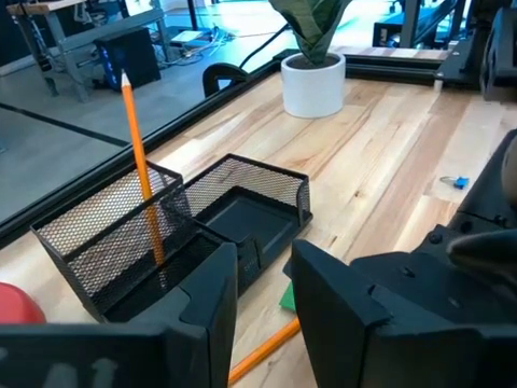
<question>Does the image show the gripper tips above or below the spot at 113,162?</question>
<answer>below</answer>
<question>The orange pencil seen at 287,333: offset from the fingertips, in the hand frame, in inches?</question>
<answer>1.1 inches right, then 5.1 inches down, then 4.5 inches forward</answer>
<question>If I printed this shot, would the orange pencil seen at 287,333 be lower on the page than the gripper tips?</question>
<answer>yes</answer>
